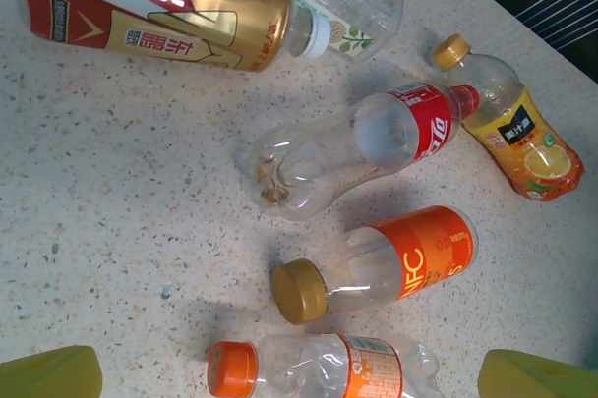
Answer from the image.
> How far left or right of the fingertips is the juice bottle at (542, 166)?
My estimate is 10.2 inches to the right.
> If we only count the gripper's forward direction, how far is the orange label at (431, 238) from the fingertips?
Looks like 6.7 inches.
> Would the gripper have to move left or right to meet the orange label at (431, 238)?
I'd say right.
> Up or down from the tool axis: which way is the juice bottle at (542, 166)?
For pointing at the juice bottle at (542, 166), the required vertical shift in the gripper frame is down.
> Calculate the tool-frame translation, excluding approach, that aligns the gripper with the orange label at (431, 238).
The gripper should go 3.9 inches to the right and 2.2 inches down.
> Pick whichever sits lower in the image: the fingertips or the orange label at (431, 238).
In the image, the fingertips appear lower than the orange label at (431, 238).
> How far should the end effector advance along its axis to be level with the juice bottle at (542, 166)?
The juice bottle at (542, 166) is 12.2 inches ahead.
